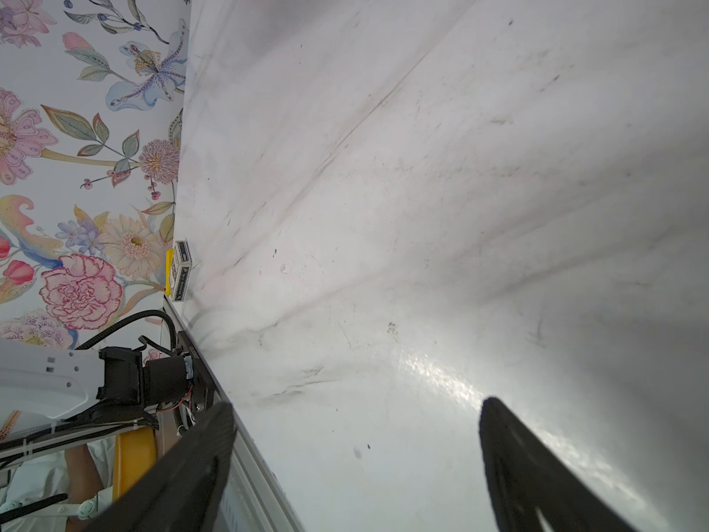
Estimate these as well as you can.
**Question:** Which one's nearer, point (595, 206) or point (333, 186)?
**Answer:** It's point (595, 206).

**Question:** Quick one: depth of point (701, 278)?
**Answer:** Its depth is about 9.1 centimetres.

**Question:** How far from point (257, 37) is point (701, 278)?
**Answer:** About 42.3 centimetres apart.

**Question:** How big is the depth gap between point (257, 37) and point (545, 413)?
**Answer:** Looks like 22.3 centimetres.

**Question:** Please give distance of point (595, 206) from point (333, 186).
**Answer:** 16.2 centimetres or so.

**Question:** What is the distance between the camera and point (165, 138)?
**Answer:** Roughly 67.0 centimetres.

